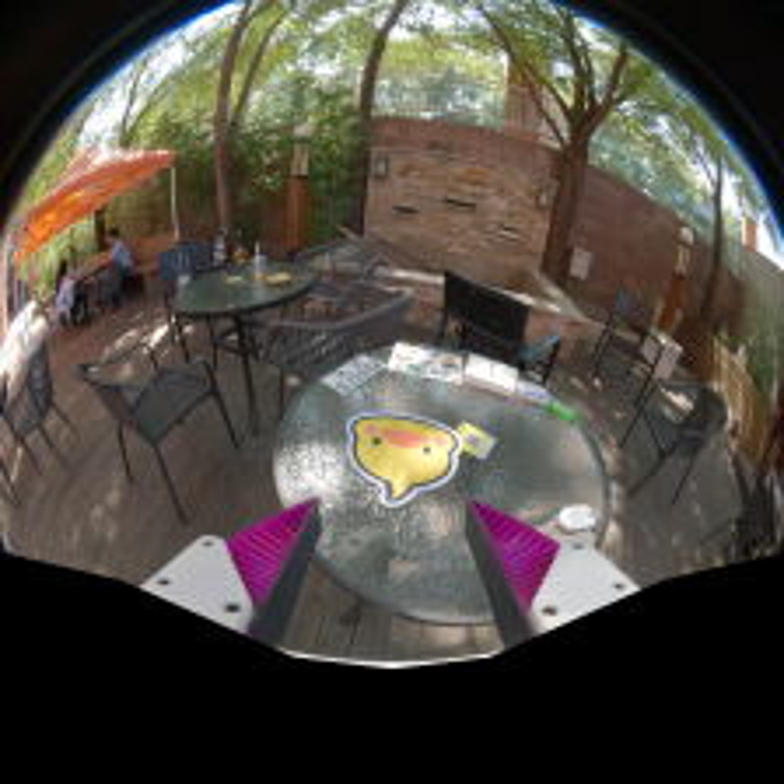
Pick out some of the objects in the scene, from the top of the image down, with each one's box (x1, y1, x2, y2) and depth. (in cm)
- wooden lamp post: [287, 122, 315, 262]; 266.9 cm
- black metal chair: [158, 238, 217, 368]; 181.7 cm
- round glass table: [175, 262, 315, 438]; 124.4 cm
- black metal chair: [438, 270, 564, 385]; 128.7 cm
- gray wicker chair: [266, 280, 413, 413]; 103.4 cm
- black metal chair: [592, 290, 662, 406]; 318.1 cm
- black metal chair: [74, 343, 238, 522]; 100.0 cm
- round glass table: [273, 371, 609, 623]; 42.2 cm
- yellow chick sticker: [346, 413, 462, 508]; 59.4 cm
- small yellow card: [455, 424, 497, 458]; 64.6 cm

